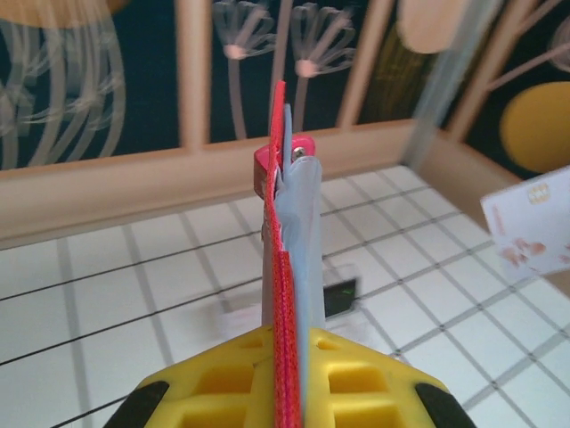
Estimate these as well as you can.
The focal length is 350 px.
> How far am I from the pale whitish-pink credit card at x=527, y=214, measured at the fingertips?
Approx. 17.1 cm.
